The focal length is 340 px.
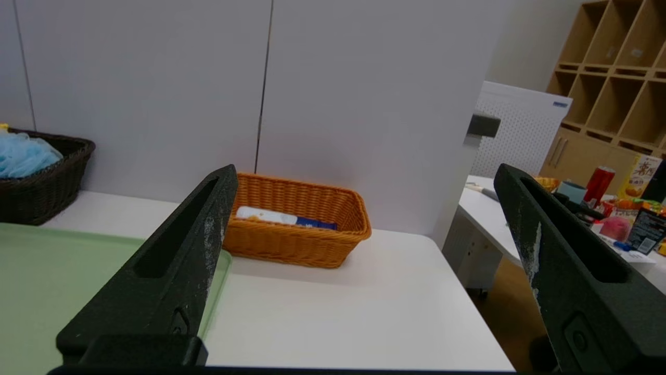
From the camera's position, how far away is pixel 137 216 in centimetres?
61.0

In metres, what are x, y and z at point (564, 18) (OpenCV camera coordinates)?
(1.970, -1.476, 2.883)

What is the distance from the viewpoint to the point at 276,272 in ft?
1.770

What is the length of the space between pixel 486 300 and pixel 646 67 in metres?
1.922

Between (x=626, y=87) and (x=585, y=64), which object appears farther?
(x=585, y=64)

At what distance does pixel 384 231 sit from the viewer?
2.424 feet

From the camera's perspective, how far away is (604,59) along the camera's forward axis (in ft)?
8.810

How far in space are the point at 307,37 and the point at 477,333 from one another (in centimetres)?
54.5

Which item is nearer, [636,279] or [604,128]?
[636,279]

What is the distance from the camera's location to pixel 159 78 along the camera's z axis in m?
0.591

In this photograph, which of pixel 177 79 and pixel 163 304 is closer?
pixel 163 304

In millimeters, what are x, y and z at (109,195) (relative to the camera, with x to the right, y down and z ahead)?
(-447, 12, 661)

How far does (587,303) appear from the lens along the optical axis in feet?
0.231

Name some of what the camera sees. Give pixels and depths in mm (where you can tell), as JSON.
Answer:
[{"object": "green tray", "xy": [56, 271], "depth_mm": 451}, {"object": "blue pouf", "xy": [21, 153], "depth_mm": 507}, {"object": "white table", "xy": [354, 317], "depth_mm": 477}, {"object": "bottle", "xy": [284, 217]}]

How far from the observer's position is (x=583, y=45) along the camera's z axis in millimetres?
2827

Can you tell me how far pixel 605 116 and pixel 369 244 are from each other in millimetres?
2859

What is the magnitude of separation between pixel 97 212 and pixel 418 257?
0.601 meters

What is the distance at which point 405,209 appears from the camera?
28.97 inches
